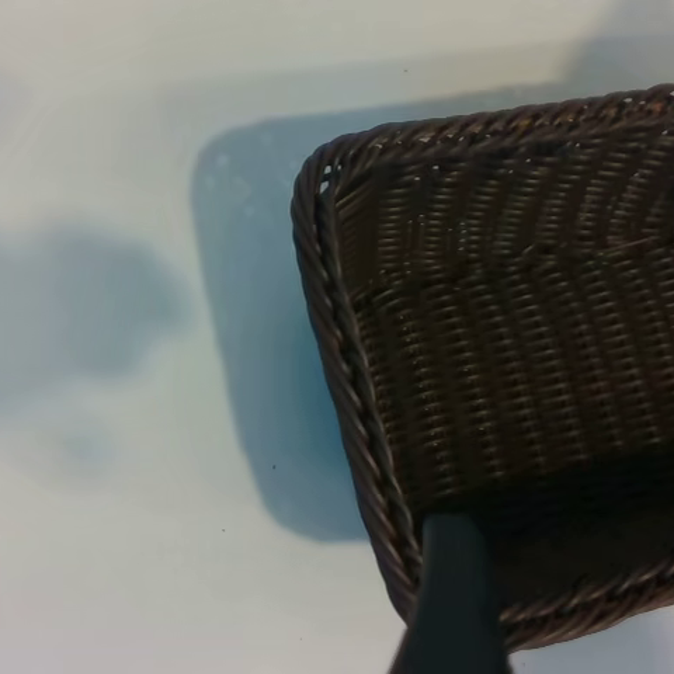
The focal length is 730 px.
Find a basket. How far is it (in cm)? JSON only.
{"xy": [539, 284], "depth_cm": 36.7}
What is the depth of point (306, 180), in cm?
27.4
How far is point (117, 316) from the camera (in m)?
0.333
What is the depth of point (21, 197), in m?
0.337
